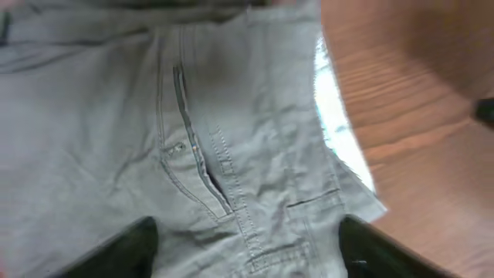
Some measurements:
1. does the gripper need to shift right to line up with the grey garment at (160, 126)
Answer yes or no.
No
2. How much does the wrist need to advance for the fingertips to be even with the grey garment at (160, 126)? [mm] Reply in plain English.
Looks like 133 millimetres.
